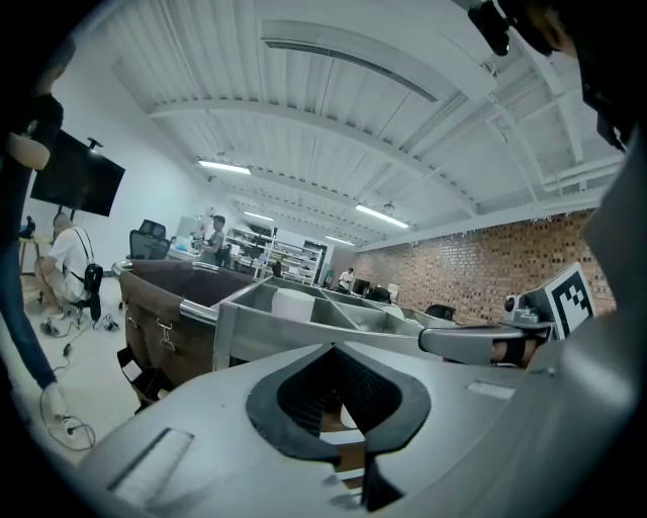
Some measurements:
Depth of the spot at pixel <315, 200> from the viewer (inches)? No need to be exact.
Approximately 142 in.

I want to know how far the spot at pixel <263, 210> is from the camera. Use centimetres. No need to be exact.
Depth: 415 cm.

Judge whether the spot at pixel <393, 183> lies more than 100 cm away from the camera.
Yes

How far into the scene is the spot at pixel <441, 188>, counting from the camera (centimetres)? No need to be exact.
The spot at pixel <441, 188> sits about 178 cm away.

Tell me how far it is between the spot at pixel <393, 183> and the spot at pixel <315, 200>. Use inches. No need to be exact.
I get 77 in.

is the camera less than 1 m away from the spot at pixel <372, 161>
No

